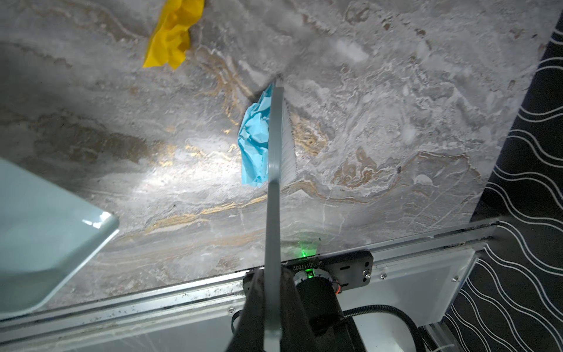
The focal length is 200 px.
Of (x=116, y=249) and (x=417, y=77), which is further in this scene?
(x=116, y=249)

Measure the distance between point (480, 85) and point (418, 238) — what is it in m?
0.21

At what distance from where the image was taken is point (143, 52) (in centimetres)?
15.8

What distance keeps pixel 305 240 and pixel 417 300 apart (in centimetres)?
29.7

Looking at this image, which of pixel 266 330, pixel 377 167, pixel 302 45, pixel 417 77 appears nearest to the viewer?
pixel 266 330

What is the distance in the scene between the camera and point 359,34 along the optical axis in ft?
0.56

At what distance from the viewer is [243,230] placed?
25.4 cm

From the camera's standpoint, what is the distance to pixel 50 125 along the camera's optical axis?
173mm

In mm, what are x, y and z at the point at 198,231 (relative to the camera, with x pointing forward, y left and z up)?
(246, 90, -70)

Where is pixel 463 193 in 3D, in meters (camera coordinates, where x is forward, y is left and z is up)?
(0.269, -0.263, -0.028)

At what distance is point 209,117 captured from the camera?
186mm

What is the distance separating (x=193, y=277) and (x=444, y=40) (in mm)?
384

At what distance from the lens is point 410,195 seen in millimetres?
260

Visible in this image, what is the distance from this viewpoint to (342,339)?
0.677 ft

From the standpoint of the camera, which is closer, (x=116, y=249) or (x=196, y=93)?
(x=196, y=93)

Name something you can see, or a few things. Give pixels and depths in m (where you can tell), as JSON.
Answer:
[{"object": "light blue paper scrap", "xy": [254, 140], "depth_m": 0.194}, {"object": "brush", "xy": [279, 137]}]

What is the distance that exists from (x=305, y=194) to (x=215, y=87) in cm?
14.8

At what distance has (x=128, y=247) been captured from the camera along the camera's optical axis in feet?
0.80
